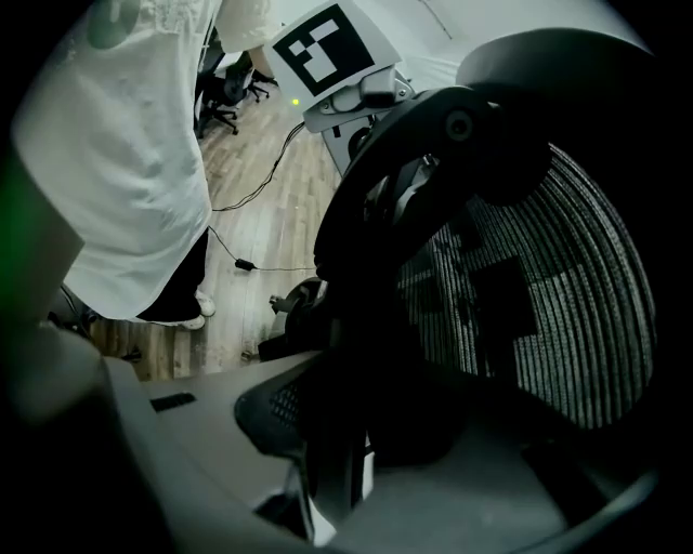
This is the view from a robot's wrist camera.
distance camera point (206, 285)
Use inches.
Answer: 29.7 inches
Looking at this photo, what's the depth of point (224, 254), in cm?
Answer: 86.7 centimetres
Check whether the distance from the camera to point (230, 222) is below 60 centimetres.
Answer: No
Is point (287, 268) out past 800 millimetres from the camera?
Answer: Yes
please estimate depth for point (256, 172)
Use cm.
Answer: 118.3 centimetres
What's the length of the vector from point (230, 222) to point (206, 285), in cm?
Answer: 45.5 centimetres
